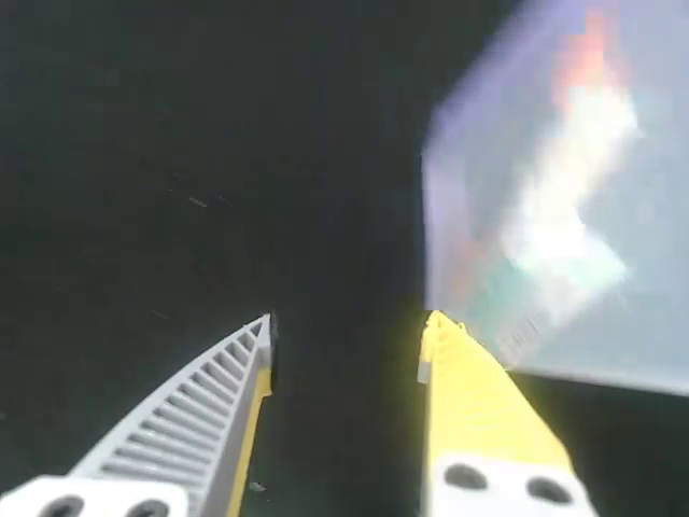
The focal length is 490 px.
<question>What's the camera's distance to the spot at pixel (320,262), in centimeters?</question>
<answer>~26.8 centimetres</answer>
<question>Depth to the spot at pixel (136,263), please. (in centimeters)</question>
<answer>~25.3 centimetres</answer>
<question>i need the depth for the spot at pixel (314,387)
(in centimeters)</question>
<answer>~25.9 centimetres</answer>
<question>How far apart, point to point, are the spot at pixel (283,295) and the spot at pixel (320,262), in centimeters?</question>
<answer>~2.7 centimetres</answer>
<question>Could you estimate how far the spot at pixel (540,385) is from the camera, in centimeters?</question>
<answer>~27.7 centimetres</answer>
